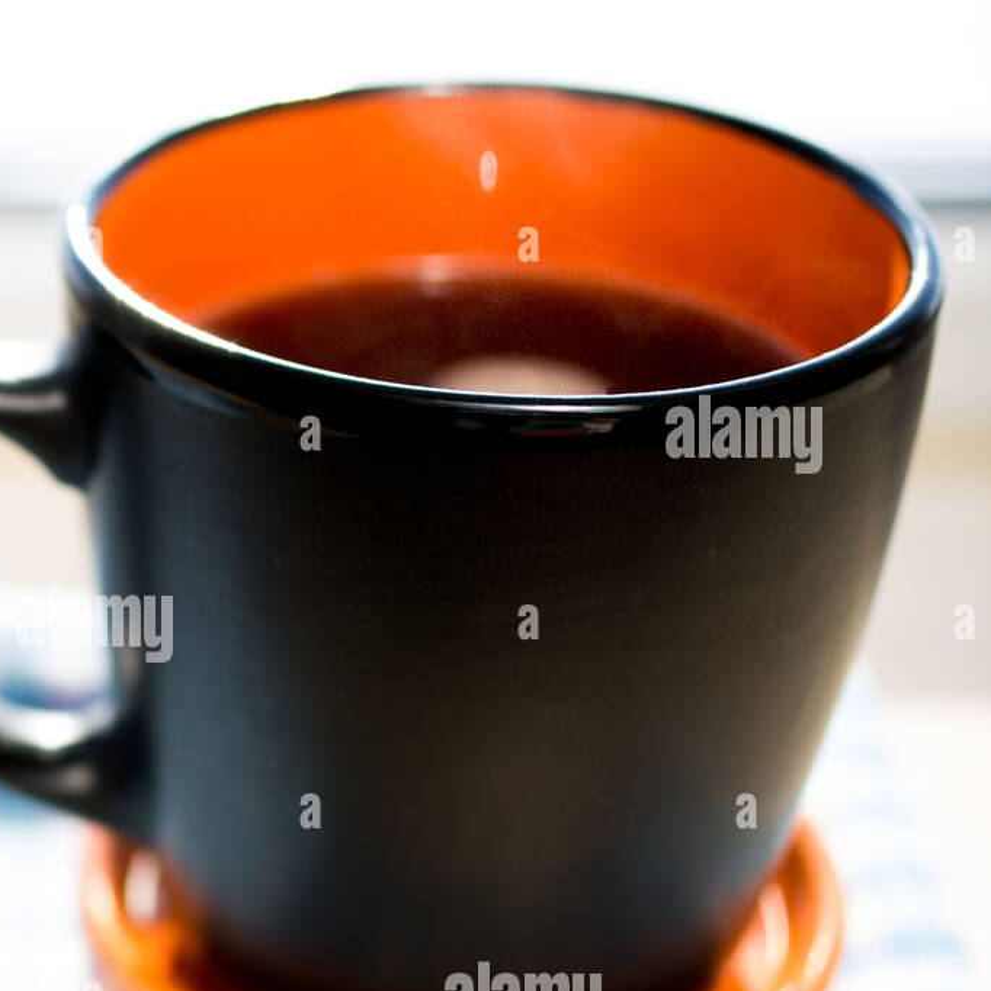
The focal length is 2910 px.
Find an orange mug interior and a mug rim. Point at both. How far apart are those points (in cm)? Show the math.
Orange mug interior: at (502, 208), depth ≈ 34.3 cm
Mug rim: at (282, 377), depth ≈ 28.4 cm
Difference in the image plane ≈ 3.9 cm
Depth difference = 34.3 - 28.4 = 5.9 cm
Distance = √(difference in the image plane² + depth difference²) = √(3.9² + 5.9²) = 7.1 cm
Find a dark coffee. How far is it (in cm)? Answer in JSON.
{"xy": [507, 337], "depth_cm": 31.3}
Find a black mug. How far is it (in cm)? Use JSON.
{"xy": [451, 541], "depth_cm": 28.5}
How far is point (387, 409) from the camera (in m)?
0.280
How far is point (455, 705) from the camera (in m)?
0.295
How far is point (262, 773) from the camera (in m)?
0.311
